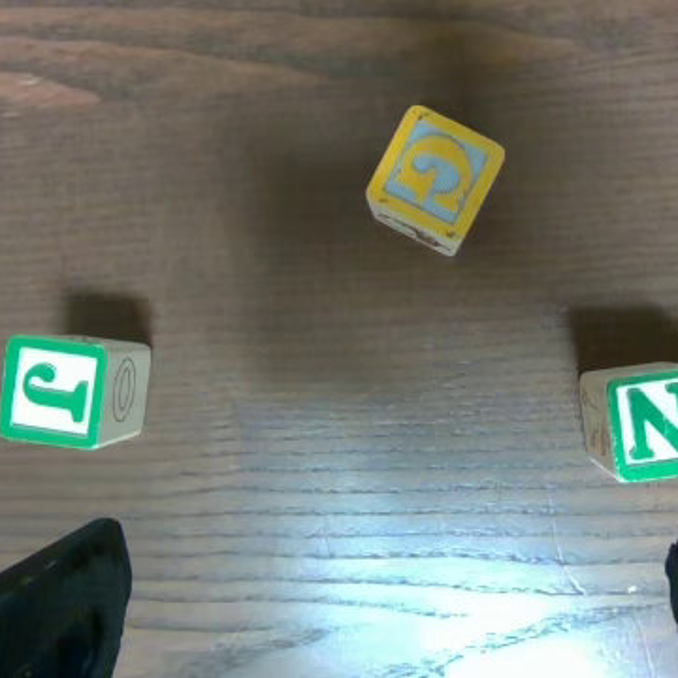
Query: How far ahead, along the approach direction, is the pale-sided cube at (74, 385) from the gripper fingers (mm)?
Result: 79 mm.
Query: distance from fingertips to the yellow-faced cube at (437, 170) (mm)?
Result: 110 mm.
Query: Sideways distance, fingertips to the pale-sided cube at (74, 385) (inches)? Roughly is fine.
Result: Left: 4 in.
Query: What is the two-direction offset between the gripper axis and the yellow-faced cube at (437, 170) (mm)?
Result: Right: 13 mm and up: 40 mm.
